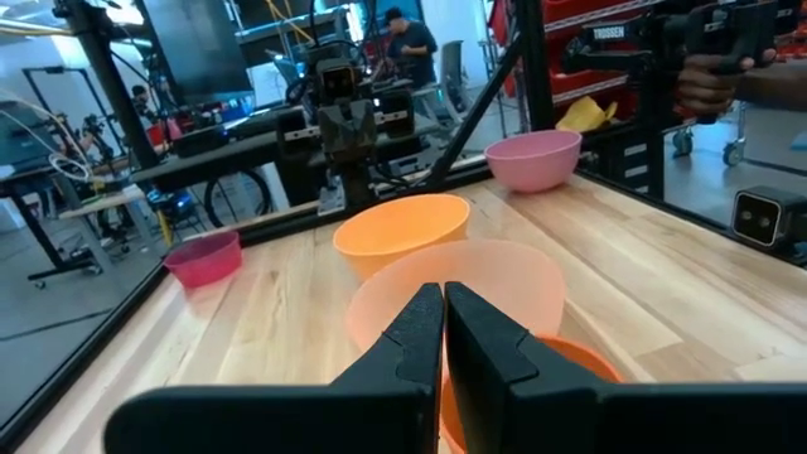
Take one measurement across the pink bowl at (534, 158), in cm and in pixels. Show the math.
Physical size ~ 13.1 cm
Edge pixels: (491, 171), (579, 152)
Size in the image = sqrt((579 - 491)**2 + (171 - 152)**2) = 90 px
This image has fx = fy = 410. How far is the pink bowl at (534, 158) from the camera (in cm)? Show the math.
Depth = focal length * physical size / size in the image = 410 * 13.1 / 90 = 59.7 cm
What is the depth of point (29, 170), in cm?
324.6
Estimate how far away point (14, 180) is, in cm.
316.4
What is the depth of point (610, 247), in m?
0.452
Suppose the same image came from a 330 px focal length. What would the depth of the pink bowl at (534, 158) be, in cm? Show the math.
Depth = focal length * physical size / size in the image = 330 * 13.1 / 90 = 48.0 cm
